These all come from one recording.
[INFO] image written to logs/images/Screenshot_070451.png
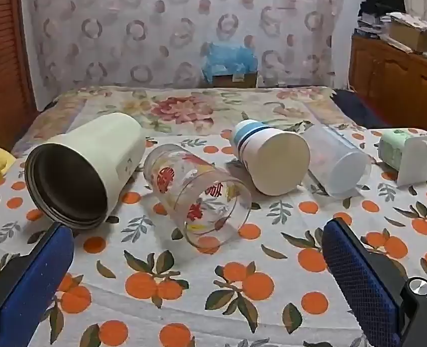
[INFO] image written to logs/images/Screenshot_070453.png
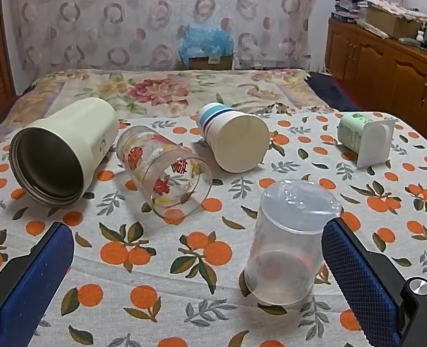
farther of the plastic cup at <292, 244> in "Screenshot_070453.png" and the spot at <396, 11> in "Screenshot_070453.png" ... spot at <396, 11> in "Screenshot_070453.png"
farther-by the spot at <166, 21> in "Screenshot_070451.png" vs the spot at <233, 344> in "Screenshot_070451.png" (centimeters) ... 173
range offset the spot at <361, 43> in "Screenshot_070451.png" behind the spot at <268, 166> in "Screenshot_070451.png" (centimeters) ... 167
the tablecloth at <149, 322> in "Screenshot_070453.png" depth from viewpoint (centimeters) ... 20
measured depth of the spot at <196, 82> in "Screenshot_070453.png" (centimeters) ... 138
